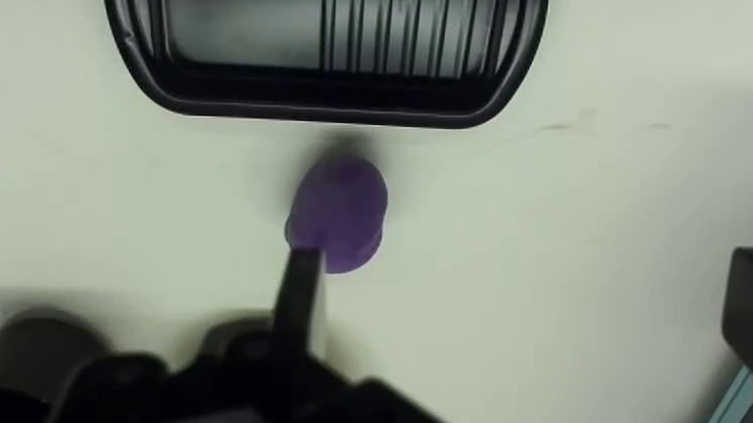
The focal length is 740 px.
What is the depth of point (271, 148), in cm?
52.0
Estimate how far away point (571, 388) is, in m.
0.667
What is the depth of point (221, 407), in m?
0.112
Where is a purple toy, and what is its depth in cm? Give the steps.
Position in the image: (337, 206)
Edge pixels: (293, 200), (382, 225)
Size in the image = √((382 − 293)² + (225 − 200)²) = 92 px
Real size ≈ 6.2 cm
Distance = focal length × real size ÷ size in the image = 740 × 6.2 ÷ 92 = 49.9 cm
